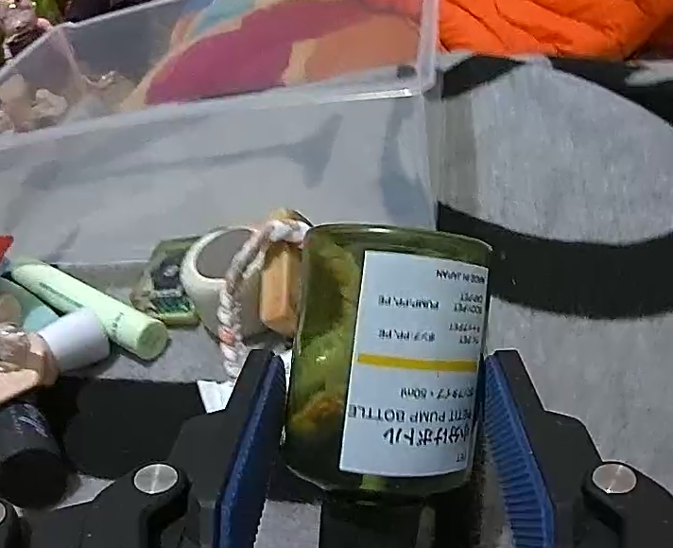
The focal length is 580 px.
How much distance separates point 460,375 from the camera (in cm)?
10.7

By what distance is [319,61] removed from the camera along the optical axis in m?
0.327

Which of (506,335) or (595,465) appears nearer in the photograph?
(595,465)

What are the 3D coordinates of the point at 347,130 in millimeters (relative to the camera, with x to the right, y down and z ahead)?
(3, -46, 185)

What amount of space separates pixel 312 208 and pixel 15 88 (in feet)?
0.741

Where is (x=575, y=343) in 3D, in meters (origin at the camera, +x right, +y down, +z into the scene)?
(0.076, 0.023, 0.177)

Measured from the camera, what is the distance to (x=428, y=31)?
0.635 feet

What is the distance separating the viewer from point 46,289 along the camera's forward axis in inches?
9.29

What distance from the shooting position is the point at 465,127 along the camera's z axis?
27.5 cm

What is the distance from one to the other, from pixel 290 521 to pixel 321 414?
0.216 feet

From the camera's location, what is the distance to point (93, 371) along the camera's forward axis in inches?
8.33

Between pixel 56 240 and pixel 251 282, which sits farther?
pixel 56 240

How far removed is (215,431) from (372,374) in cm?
2.9

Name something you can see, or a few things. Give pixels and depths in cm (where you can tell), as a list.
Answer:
- bin (200, 126): 19.1 cm
- green pump bottle (389, 353): 10.3 cm
- green tube (82, 294): 22.5 cm
- white cup (220, 267)

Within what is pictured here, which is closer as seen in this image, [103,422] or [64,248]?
[103,422]

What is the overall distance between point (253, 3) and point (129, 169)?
153mm

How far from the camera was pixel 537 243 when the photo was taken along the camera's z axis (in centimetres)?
21.2

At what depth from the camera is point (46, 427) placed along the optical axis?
0.179m
